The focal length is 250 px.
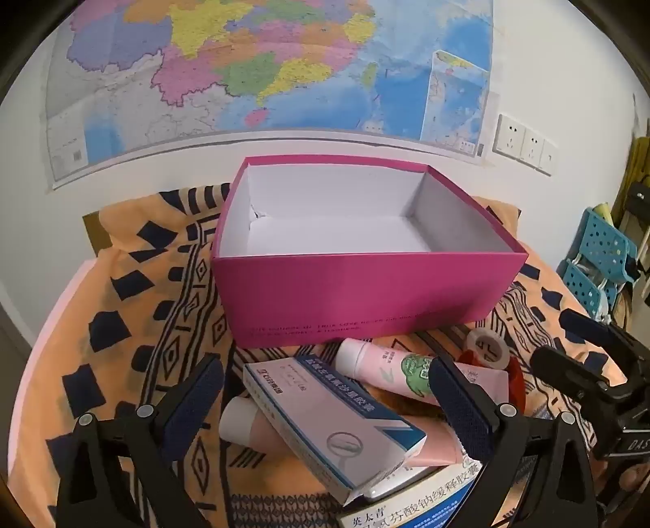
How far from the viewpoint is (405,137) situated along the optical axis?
0.357m

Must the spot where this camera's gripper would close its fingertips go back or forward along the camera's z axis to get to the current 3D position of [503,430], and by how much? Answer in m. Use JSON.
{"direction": "back", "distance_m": 0.079}

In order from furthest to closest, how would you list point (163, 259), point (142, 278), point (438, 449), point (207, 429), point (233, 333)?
point (163, 259) > point (142, 278) > point (233, 333) > point (207, 429) > point (438, 449)

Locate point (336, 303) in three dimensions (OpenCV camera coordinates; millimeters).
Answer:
(8, 13, 190)

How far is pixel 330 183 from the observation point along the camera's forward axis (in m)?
0.359

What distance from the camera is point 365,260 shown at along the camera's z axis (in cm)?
16.4

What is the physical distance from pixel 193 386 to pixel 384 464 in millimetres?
95

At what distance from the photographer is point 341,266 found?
6.48 inches

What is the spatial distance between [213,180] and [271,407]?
14.65 inches

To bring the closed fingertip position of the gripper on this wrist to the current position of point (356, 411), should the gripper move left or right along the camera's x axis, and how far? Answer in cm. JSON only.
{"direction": "right", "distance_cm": 1.9}

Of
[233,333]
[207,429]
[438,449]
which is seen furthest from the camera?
[233,333]

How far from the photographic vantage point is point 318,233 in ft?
1.189

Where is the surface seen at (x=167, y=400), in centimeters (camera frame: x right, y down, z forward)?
(-5.5, 3.9, 6.8)

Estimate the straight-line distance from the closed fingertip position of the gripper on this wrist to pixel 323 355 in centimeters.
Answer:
9.7

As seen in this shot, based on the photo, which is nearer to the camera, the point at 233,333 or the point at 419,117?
the point at 233,333

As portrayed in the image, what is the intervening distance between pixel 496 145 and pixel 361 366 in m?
0.500

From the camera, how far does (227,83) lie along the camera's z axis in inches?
10.29

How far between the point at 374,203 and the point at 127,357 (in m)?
0.408

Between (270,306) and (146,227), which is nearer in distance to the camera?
(270,306)

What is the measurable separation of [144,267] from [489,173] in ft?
2.146

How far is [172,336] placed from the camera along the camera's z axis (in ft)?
0.709

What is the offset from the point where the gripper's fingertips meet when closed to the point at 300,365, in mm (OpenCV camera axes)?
(-20, 25, 52)

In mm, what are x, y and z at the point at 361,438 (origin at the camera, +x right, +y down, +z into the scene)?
(19, 82, 116)

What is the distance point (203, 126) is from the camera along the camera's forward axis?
30.0 cm

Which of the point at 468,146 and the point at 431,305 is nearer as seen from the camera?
the point at 431,305

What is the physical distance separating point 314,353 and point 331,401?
0.261 feet

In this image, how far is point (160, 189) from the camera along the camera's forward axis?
0.350 metres
